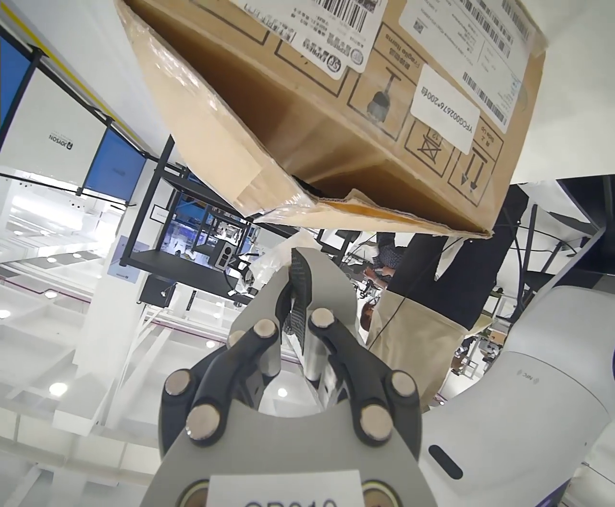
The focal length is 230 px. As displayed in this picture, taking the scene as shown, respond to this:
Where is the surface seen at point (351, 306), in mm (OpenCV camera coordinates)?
(22, 21, 99)

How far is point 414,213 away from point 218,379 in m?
0.157

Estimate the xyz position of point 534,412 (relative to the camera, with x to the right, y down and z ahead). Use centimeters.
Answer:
(41.0, 26.7, 36.7)

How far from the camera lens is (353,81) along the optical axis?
100mm

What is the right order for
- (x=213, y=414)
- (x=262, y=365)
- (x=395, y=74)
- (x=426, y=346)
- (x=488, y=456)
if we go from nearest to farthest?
(x=213, y=414) → (x=262, y=365) → (x=395, y=74) → (x=488, y=456) → (x=426, y=346)

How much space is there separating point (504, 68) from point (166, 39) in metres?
0.193

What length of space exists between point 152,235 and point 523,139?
4239mm

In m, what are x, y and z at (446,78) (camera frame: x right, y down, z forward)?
(0.080, -0.097, 0.115)

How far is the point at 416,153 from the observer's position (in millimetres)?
117

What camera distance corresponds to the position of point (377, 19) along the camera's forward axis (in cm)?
9.8

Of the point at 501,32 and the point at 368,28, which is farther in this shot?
the point at 501,32

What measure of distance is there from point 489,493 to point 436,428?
0.125 metres

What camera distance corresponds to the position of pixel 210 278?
3.071 ft

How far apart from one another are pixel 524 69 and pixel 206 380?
0.837 feet

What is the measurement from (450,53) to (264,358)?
7.06 inches

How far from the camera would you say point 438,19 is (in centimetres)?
10.9

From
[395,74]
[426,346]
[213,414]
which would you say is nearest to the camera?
[213,414]

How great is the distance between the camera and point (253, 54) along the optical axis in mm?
85

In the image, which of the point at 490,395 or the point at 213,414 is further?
the point at 490,395

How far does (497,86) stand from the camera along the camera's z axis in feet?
0.424

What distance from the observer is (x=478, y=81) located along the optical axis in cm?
12.3

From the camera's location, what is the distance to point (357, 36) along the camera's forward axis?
96 millimetres

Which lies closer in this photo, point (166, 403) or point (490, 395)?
point (166, 403)
